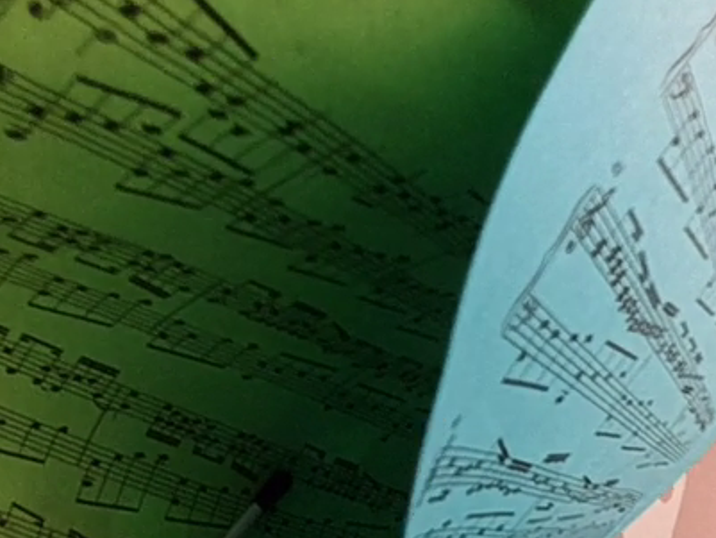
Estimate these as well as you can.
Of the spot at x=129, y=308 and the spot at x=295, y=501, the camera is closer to the spot at x=129, y=308.
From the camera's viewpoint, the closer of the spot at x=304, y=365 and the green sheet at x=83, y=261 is the green sheet at x=83, y=261.
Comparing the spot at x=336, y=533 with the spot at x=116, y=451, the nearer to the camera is the spot at x=116, y=451.
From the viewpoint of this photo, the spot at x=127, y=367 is 133 mm away.
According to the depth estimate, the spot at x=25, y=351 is 120 mm from the camera.
